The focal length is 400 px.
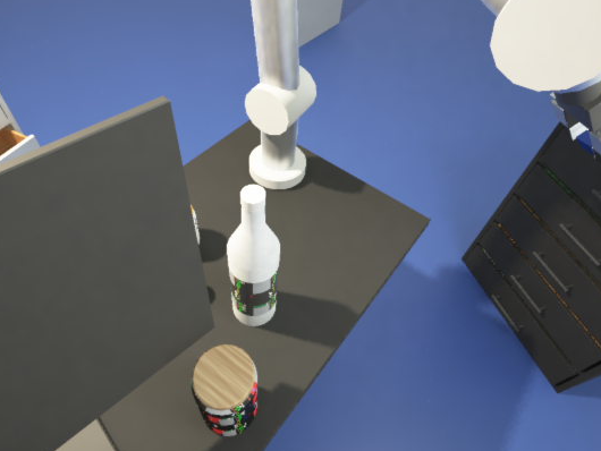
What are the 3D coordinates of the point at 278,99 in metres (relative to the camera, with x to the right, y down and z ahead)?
(-0.040, -0.227, 0.715)

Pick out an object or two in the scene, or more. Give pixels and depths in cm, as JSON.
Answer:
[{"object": "bottle", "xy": [253, 261], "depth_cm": 54.8}, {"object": "jar", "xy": [226, 389], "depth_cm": 49.2}]

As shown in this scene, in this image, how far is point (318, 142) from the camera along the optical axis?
6.793 ft

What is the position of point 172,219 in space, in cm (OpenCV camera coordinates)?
(-10.8, -0.5, 33.9)

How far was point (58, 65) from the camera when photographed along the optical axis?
2.307 metres

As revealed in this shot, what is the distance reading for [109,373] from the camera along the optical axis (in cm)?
42.4

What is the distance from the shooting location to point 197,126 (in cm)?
207.2

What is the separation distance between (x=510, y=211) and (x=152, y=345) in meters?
1.275

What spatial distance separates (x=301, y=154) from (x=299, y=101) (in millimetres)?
186

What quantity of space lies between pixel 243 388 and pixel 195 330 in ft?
0.300

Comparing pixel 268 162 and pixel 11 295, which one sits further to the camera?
pixel 268 162

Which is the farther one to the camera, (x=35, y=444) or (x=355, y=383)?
(x=355, y=383)

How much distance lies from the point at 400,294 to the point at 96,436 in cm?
120.5

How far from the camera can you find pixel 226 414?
49.3 centimetres

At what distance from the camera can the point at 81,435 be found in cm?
57.1

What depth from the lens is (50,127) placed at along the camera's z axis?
1977 millimetres

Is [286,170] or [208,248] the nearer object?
[208,248]

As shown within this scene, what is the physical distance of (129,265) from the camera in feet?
1.104
